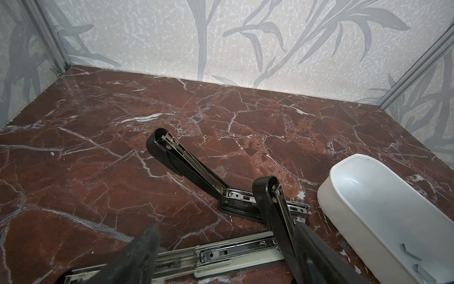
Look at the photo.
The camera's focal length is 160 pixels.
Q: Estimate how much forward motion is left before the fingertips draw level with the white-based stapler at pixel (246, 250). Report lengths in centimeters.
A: I'd say 6.8 cm.
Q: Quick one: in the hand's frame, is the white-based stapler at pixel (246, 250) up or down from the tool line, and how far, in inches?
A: The up/down move of the end effector in its own frame that lines it up with the white-based stapler at pixel (246, 250) is 5.1 in down.
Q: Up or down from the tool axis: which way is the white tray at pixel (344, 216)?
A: To aim directly at the white tray at pixel (344, 216), the end effector must shift, in its own frame, down.
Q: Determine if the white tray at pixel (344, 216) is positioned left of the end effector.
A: nope
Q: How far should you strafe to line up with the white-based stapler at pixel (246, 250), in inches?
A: 1.1 in to the right to line up with the white-based stapler at pixel (246, 250).
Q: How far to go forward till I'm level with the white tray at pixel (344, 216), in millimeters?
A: It's 116 mm.
